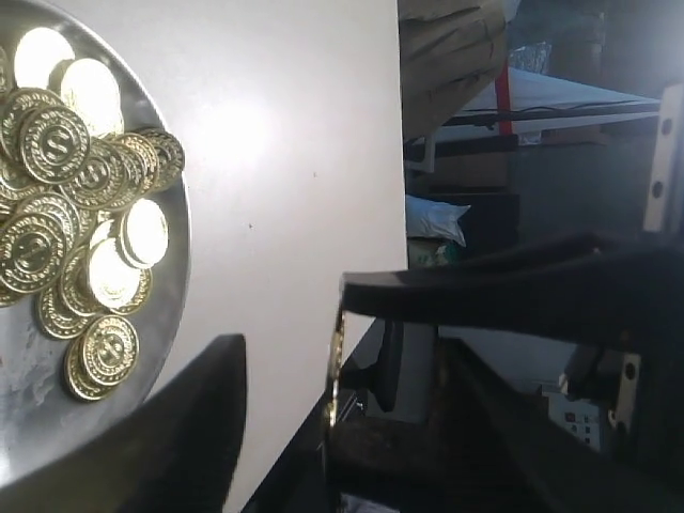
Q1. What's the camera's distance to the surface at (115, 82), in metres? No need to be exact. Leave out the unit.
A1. 0.26

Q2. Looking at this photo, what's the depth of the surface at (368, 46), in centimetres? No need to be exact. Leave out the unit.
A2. 69

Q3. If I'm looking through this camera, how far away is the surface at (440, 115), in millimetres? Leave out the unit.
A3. 1485

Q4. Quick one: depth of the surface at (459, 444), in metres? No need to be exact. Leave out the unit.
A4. 0.10

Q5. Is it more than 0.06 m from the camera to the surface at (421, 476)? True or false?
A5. True

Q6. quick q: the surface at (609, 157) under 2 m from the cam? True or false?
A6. False

